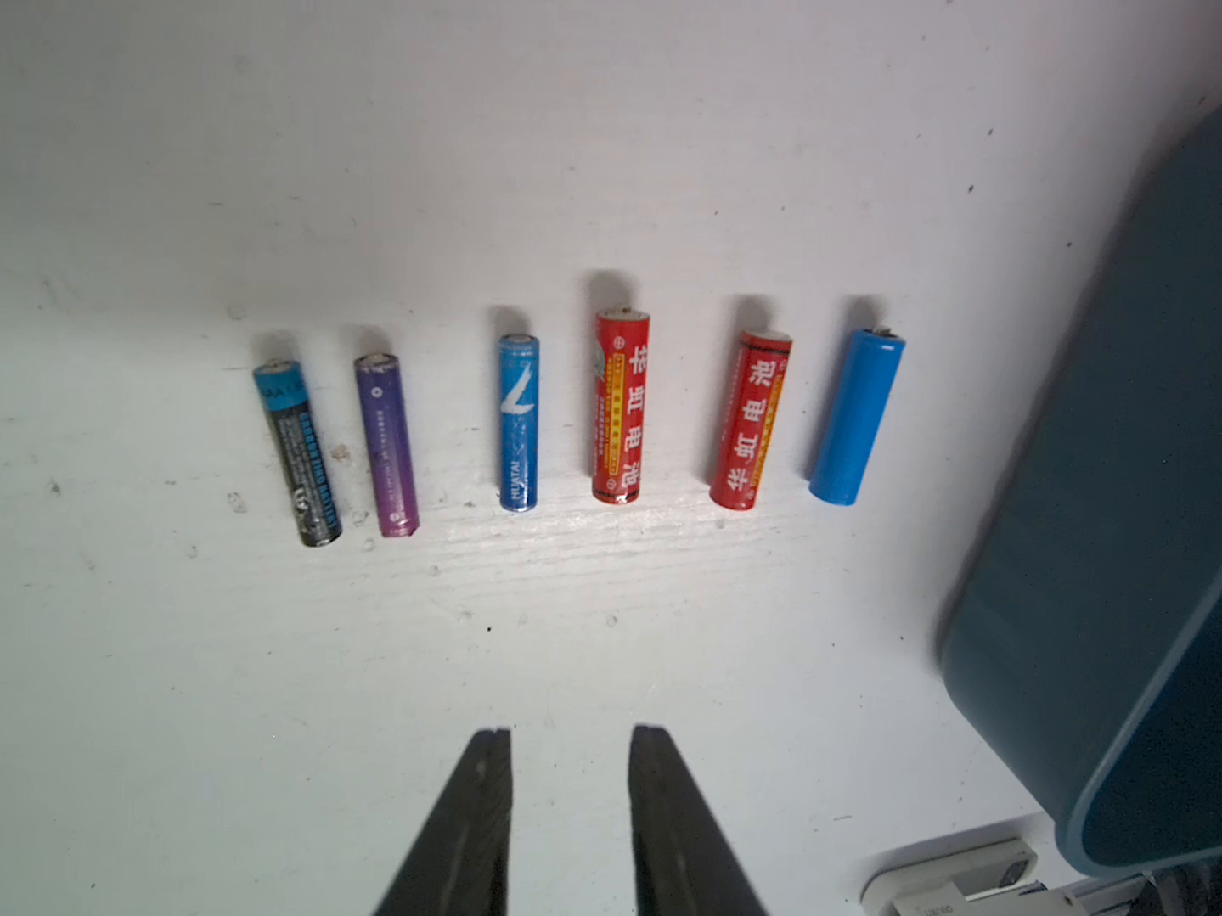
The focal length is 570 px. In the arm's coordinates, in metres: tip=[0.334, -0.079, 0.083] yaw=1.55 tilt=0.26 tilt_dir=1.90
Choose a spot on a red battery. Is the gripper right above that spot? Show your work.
Red battery: pixel (763, 349)
Spot straight below the gripper: (514, 523)
Error right in the image ≈ 0.065 m
Error up in the image ≈ 0.046 m
Image right, in the arm's axes = (cos(yaw), sin(yaw)) = (cos(1.55), sin(1.55)) = (0.021, 1.000)
Image up, in the arm's axes = (-sin(yaw), cos(yaw)) = (-1.000, 0.021)
Move = error right × image right + error up × image up = 0.065 × (0.021, 1.000) + 0.046 × (-1.000, 0.021) = (-0.045, 0.066) m
New position = tip + move = (0.334, -0.079) + (-0.045, 0.066) = (0.289, -0.013) m
Distance to move = √((-0.045)² + 0.066²) = 0.080 m
Lined up (within 0.02 m)? 0.080 ≥ 0.02, so no
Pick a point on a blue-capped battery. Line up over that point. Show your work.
Blue-capped battery: pixel (875, 345)
Spot straight below the gripper: (514, 523)
Error right in the image ≈ 0.100 m
Error up in the image ≈ 0.045 m
Image right, in the arm's axes = (cos(yaw), sin(yaw)) = (cos(1.55), sin(1.55)) = (0.021, 1.000)
Image up, in the arm's axes = (-sin(yaw), cos(yaw)) = (-1.000, 0.021)
Move = error right × image right + error up × image up = 0.100 × (0.021, 1.000) + 0.045 × (-1.000, 0.021) = (-0.043, 0.101) m
New position = tip + move = (0.334, -0.079) + (-0.043, 0.101) = (0.291, 0.022) m
Distance to move = √((-0.043)² + 0.101²) = 0.110 m
Lined up before moving (within 0.02 m)? 0.110 ≥ 0.02, so no
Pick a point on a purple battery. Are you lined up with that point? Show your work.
Purple battery: pixel (377, 367)
Spot straight below the gripper: (514, 523)
Error right in the image ≈ -0.031 m
Error up in the image ≈ 0.048 m
Image right, in the arm's axes = (cos(yaw), sin(yaw)) = (cos(1.55), sin(1.55)) = (0.021, 1.000)
Image up, in the arm's axes = (-sin(yaw), cos(yaw)) = (-1.000, 0.021)
Move = error right × image right + error up × image up = -0.031 × (0.021, 1.000) + 0.048 × (-1.000, 0.021) = (-0.049, -0.030) m
New position = tip + move = (0.334, -0.079) + (-0.049, -0.030) = (0.285, -0.109) m
Distance to move = √((-0.049)² + (-0.030)²) = 0.057 m
Lined up (within 0.02 m)? 0.057 ≥ 0.02, so no
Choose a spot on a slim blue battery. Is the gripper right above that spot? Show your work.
Slim blue battery: pixel (281, 384)
Spot straight below the gripper: (514, 523)
Error right in the image ≈ -0.051 m
Error up in the image ≈ 0.045 m
Image right, in the arm's axes = (cos(yaw), sin(yaw)) = (cos(1.55), sin(1.55)) = (0.021, 1.000)
Image up, in the arm's axes = (-sin(yaw), cos(yaw)) = (-1.000, 0.021)
Move = error right × image right + error up × image up = -0.051 × (0.021, 1.000) + 0.045 × (-1.000, 0.021) = (-0.046, -0.050) m
New position = tip + move = (0.334, -0.079) + (-0.046, -0.050) = (0.288, -0.129) m
Distance to move = √((-0.046)² + (-0.050)²) = 0.068 m
Lined up (within 0.02 m)? 0.068 ≥ 0.02, so no
